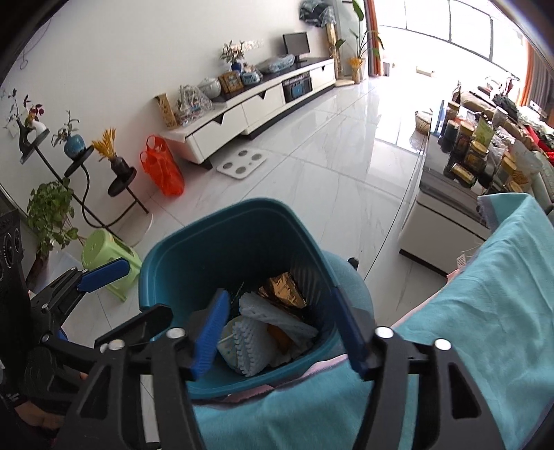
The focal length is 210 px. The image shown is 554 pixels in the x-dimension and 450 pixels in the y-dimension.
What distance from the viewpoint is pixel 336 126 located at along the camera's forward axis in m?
1.548

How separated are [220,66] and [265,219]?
1.850 metres

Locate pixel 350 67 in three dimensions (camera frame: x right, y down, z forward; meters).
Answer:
(0.994, -2.374, 2.084)

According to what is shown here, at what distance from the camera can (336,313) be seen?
3.92 inches

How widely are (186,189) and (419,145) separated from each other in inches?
71.83

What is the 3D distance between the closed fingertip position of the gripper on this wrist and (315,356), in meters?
0.064

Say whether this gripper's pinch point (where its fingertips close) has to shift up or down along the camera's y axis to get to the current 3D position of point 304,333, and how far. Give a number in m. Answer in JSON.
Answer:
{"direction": "down", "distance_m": 0.087}

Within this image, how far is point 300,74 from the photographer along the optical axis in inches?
62.45

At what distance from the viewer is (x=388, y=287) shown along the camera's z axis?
31.22 inches

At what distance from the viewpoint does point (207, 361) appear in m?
0.073

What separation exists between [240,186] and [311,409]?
1.293 meters

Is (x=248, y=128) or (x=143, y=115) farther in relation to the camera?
(x=248, y=128)

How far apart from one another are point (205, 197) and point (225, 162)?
1.179 ft

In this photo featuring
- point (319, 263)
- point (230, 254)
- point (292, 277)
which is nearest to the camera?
point (319, 263)

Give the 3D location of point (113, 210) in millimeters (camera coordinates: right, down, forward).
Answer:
(-1269, -223, 1251)

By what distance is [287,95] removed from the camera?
5.272ft

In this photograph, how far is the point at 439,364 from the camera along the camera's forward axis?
2.00 inches

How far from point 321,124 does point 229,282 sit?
5.644 feet

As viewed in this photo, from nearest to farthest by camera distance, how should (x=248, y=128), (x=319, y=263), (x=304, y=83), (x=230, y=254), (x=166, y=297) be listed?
(x=319, y=263) → (x=166, y=297) → (x=230, y=254) → (x=248, y=128) → (x=304, y=83)

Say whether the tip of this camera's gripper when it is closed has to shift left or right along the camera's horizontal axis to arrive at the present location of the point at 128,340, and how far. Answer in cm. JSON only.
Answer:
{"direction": "left", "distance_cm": 7.7}

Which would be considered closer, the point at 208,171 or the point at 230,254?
the point at 230,254

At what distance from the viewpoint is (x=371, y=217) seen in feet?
3.298

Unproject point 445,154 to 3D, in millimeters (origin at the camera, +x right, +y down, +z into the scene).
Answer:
(707, -363, 639)

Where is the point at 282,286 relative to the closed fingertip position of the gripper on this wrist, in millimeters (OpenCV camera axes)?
(5, 35, 191)

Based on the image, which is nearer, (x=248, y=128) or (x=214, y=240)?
(x=214, y=240)

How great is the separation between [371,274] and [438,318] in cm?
80.6

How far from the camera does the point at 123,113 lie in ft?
3.113
